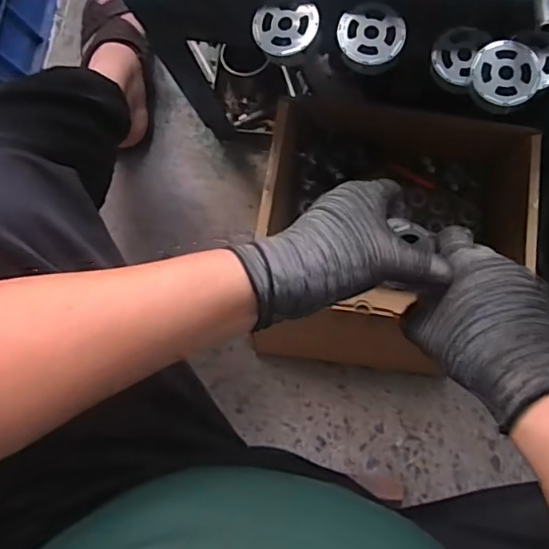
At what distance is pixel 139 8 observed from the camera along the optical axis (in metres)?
0.485

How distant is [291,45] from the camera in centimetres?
40.8

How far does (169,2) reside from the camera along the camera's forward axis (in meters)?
0.472

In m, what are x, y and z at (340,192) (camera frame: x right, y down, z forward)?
(0.051, -0.063, 0.406)

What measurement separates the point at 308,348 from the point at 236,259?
467 millimetres

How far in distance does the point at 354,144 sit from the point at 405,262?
455 millimetres

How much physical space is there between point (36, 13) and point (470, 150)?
69.6cm

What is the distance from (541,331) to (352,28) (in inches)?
10.40

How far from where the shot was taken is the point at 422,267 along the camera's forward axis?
39.1cm

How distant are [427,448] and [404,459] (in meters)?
0.036

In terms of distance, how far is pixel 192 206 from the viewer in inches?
33.59

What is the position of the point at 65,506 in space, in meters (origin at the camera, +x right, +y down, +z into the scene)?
(-0.142, 0.155, 0.426)

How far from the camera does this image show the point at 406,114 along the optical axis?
76.0cm

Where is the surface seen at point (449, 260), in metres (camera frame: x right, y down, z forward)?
(0.130, -0.012, 0.401)

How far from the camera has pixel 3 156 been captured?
0.374 meters

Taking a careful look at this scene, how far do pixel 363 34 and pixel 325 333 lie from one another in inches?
18.83

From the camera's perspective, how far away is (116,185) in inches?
33.36

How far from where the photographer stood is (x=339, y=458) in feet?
2.659
